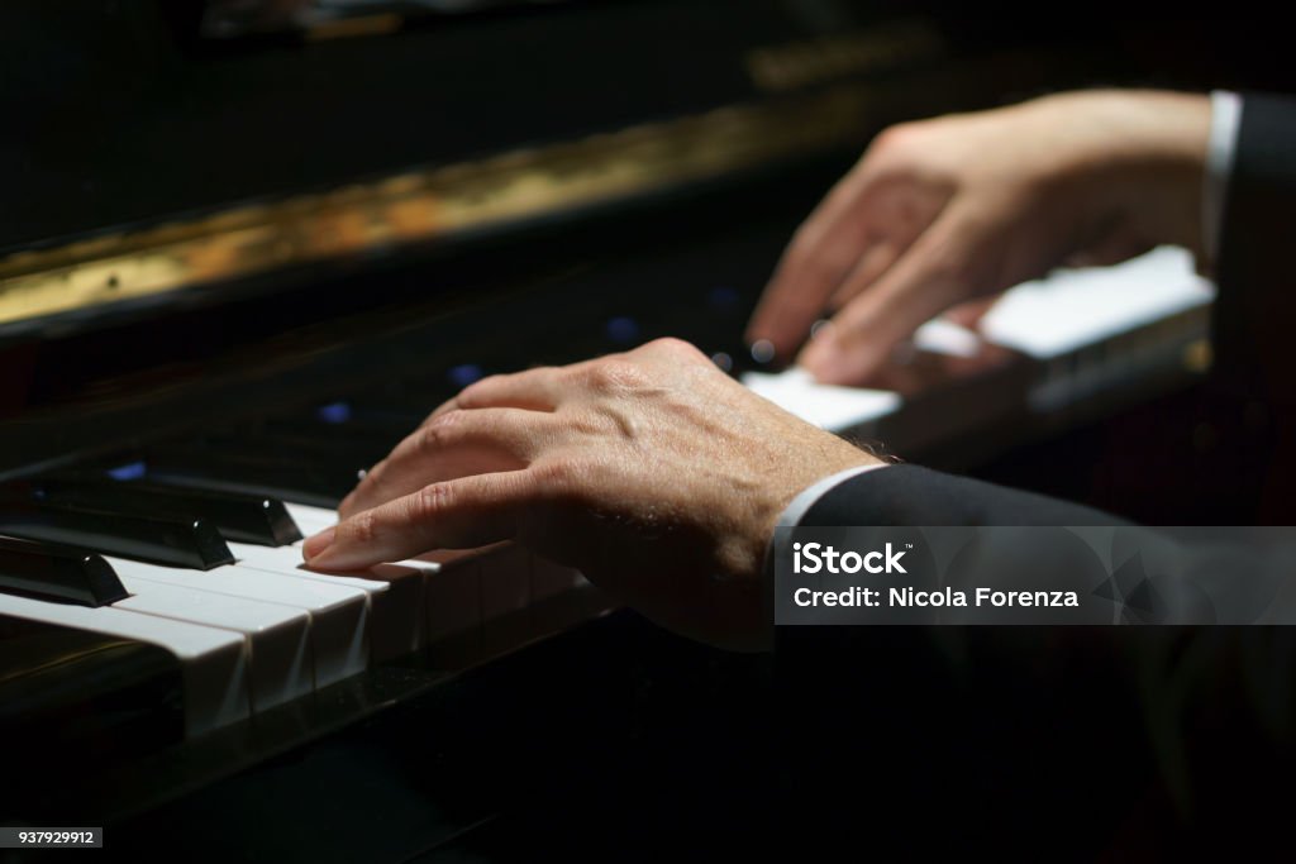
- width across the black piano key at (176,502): 9 mm
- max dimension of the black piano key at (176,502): 91 mm
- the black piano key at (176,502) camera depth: 691 mm
